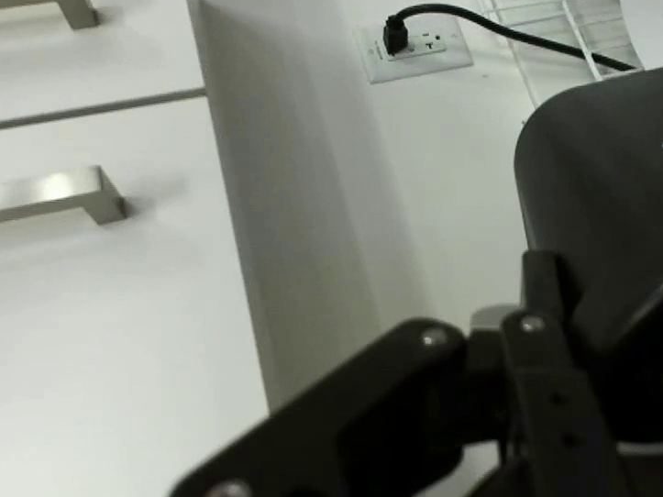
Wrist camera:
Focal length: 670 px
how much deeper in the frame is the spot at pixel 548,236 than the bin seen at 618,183 21 mm
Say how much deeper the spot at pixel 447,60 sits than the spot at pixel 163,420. 408 mm
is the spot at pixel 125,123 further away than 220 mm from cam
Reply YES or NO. YES
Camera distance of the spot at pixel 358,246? 640 mm
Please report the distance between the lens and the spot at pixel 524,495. 87 mm
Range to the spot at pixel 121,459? 296 mm
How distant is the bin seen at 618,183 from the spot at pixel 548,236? 25 mm
